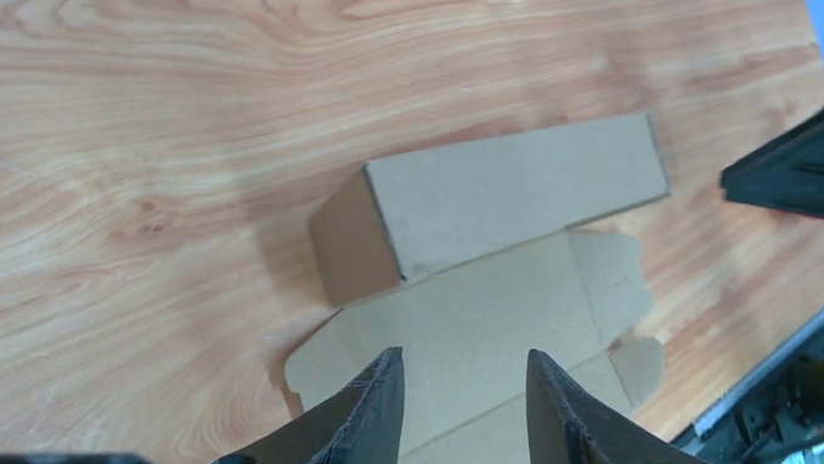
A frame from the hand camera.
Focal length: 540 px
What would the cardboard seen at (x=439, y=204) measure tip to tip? 19.4 centimetres
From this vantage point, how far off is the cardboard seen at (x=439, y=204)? 22.3 centimetres
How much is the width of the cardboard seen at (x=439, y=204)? 4.9 centimetres
